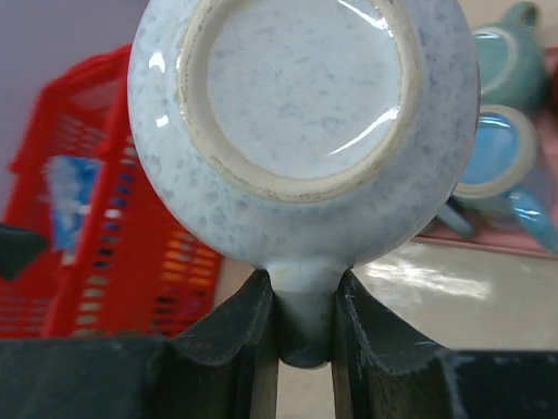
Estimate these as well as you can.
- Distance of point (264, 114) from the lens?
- Approximately 10.1 cm.
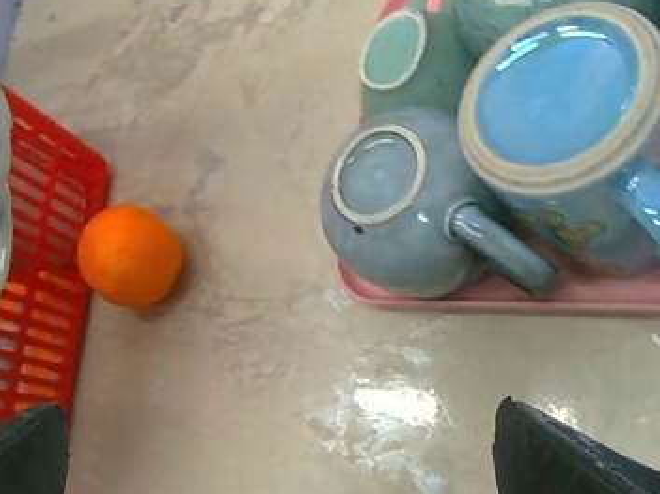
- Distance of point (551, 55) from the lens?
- Approximately 30.9 cm.
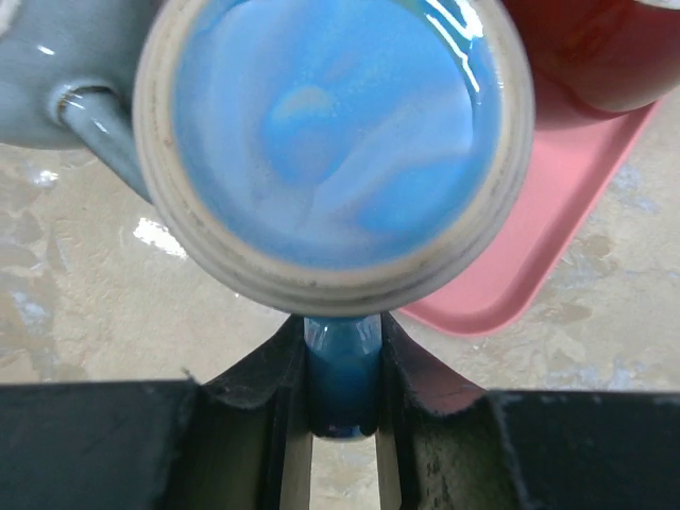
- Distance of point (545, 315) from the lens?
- Approximately 22.3 cm.
